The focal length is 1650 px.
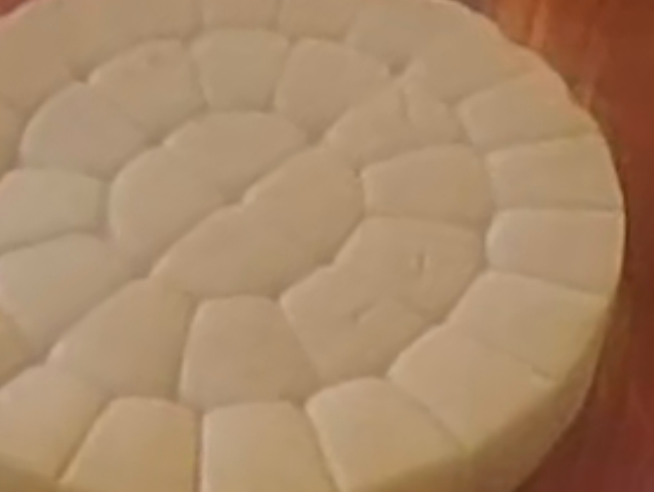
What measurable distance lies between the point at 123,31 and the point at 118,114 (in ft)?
0.17

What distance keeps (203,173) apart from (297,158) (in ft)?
0.13

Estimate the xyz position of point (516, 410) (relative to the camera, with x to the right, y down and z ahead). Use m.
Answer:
(0.069, 0.060, 0.608)

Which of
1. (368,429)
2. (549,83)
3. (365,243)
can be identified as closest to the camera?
(368,429)

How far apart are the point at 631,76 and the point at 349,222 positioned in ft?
0.68

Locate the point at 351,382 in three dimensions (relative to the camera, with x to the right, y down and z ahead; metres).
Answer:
(0.009, 0.051, 0.615)

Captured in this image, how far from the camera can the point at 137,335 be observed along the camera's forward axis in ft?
2.09

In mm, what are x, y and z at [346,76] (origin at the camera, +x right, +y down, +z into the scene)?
(9, -76, 740)

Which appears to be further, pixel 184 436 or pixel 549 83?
pixel 549 83

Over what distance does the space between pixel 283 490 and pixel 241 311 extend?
9.0cm

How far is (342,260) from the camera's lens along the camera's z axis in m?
0.66

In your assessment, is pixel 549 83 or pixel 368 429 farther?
pixel 549 83

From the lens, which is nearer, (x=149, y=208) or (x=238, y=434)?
(x=238, y=434)

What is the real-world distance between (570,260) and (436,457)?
11.8 centimetres

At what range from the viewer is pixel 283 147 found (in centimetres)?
71.1

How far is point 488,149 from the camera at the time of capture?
2.344 ft

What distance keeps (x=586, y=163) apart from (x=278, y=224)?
136mm

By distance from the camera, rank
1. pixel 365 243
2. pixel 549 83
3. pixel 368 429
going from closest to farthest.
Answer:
pixel 368 429
pixel 365 243
pixel 549 83

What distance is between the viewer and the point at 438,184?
2.274ft

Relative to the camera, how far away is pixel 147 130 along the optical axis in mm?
721

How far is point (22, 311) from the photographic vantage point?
2.118 feet

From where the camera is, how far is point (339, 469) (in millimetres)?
584

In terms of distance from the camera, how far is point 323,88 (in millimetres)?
735
